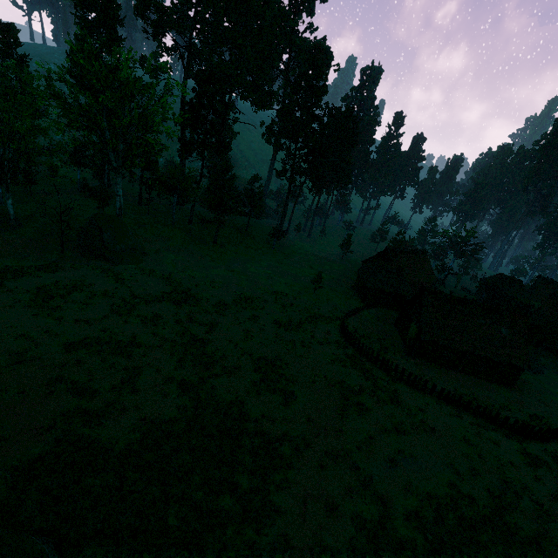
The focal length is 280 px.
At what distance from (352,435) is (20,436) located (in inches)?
718

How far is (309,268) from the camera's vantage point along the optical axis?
52.1 meters

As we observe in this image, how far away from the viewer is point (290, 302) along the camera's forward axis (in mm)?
37531

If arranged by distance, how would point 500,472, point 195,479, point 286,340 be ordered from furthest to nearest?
point 286,340 → point 500,472 → point 195,479

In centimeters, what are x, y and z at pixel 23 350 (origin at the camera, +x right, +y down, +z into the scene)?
(-1698, 477, 1852)

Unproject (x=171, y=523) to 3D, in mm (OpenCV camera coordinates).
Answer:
(-4707, 10690, 12195)

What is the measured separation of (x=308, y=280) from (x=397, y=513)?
34502 mm

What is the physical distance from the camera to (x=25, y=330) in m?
20.3

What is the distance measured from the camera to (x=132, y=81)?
30.3m

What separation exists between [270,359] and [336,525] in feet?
40.3

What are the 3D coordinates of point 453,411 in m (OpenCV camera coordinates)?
(13.51, 10.28, 21.56)

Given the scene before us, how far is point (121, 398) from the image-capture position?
1728 cm

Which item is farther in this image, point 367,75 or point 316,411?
point 367,75

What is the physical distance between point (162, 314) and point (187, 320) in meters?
2.40

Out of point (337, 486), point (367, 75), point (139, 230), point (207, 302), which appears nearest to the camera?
point (337, 486)

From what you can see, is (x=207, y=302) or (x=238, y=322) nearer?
(x=238, y=322)

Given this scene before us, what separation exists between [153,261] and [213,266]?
27.5ft

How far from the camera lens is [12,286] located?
2491cm

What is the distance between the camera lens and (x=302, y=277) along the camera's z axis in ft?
156

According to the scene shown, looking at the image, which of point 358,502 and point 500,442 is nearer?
point 358,502

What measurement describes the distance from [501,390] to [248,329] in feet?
97.5

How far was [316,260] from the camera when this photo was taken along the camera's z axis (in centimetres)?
5784

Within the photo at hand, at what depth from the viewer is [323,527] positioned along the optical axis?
44.0 ft
